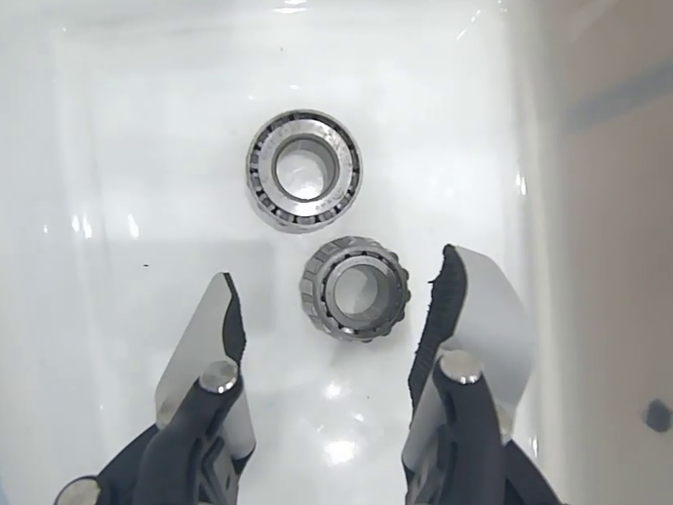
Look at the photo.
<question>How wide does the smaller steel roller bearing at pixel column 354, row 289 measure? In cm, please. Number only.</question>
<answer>3.8</answer>
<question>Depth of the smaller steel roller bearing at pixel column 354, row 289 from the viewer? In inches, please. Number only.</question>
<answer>5.7</answer>
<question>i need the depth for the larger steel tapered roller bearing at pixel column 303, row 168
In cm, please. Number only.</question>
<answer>13.7</answer>
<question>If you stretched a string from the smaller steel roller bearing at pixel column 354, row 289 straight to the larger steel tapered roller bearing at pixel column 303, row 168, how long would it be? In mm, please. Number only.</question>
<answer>47</answer>
